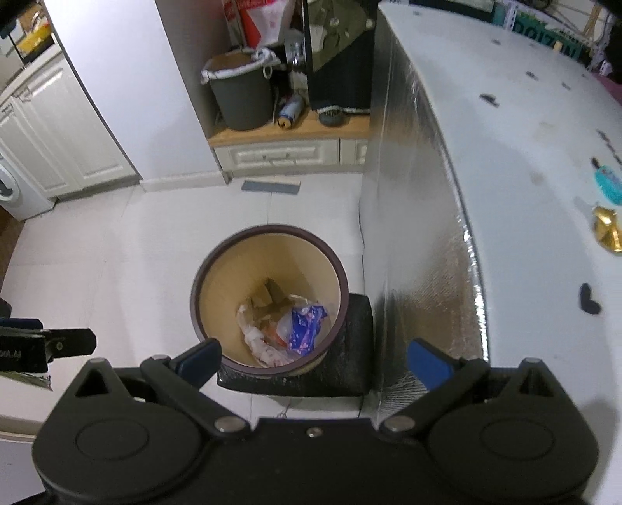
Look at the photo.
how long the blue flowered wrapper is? 10 cm
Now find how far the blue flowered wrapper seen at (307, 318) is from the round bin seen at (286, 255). 16 cm
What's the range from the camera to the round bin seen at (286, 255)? 54 cm
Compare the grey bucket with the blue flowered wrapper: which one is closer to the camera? The blue flowered wrapper
